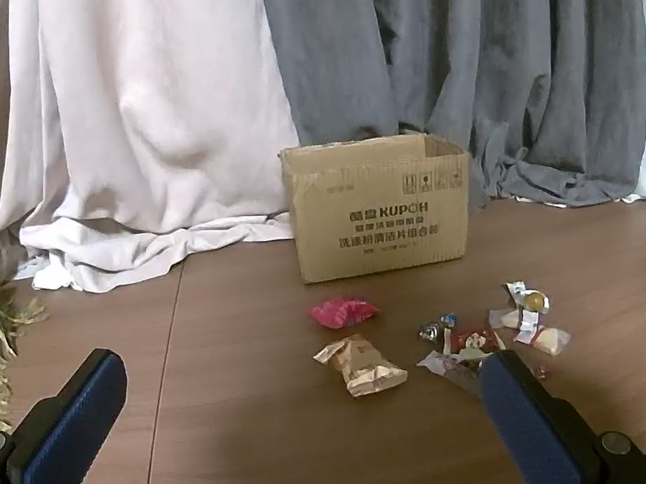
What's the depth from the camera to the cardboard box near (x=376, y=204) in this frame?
0.525 meters
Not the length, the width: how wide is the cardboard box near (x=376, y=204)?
0.228 meters
